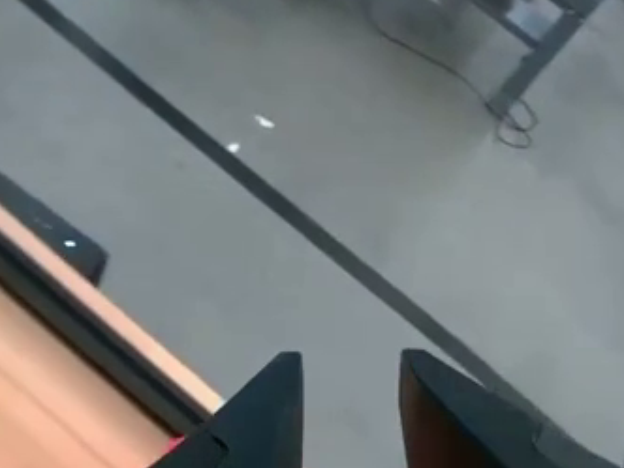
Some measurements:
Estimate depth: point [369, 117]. 2.10 meters
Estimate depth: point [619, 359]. 1.91 meters
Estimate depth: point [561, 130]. 2.63 meters
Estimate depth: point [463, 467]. 0.08 meters
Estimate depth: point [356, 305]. 1.58 meters
